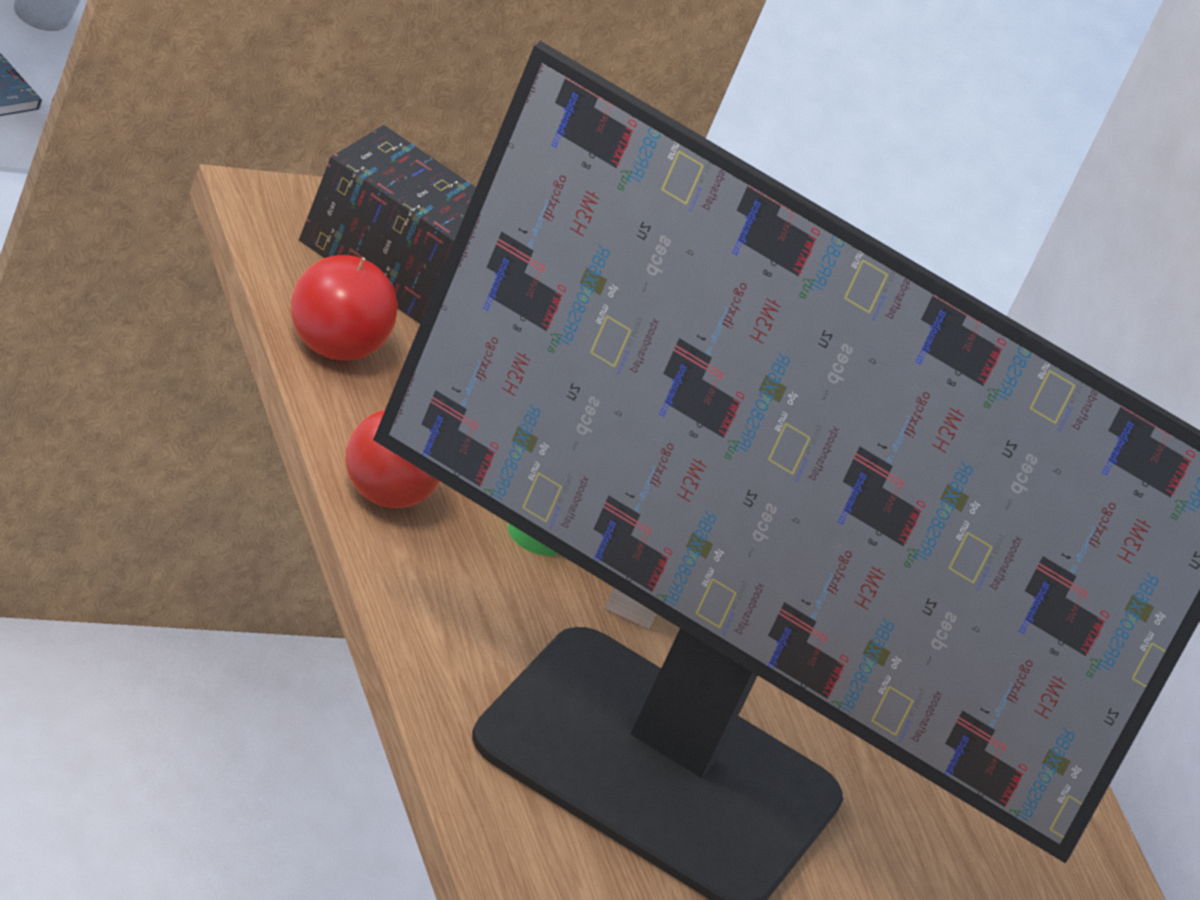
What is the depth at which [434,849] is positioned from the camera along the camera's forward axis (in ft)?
10.40

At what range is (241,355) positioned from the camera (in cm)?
412.3

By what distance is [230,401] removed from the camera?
4153 mm

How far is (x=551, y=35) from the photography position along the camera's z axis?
3.99 meters

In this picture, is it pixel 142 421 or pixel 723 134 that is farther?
pixel 723 134

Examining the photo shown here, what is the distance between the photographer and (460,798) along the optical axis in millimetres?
3198

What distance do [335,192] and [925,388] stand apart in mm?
653

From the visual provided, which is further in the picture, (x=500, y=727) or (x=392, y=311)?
(x=392, y=311)

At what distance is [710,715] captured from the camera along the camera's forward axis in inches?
128.12

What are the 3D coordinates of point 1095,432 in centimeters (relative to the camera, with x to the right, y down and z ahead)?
(29.7, -1.0, 302.4)

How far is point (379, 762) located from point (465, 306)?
45.09 inches

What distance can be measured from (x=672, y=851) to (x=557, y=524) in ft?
0.73

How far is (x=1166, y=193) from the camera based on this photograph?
378.4 centimetres

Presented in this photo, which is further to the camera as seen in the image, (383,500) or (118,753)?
(118,753)

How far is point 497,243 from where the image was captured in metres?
3.15

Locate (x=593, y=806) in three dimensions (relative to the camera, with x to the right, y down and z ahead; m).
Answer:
(-0.004, 0.228, 3.221)

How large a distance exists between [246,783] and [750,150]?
1.26 m
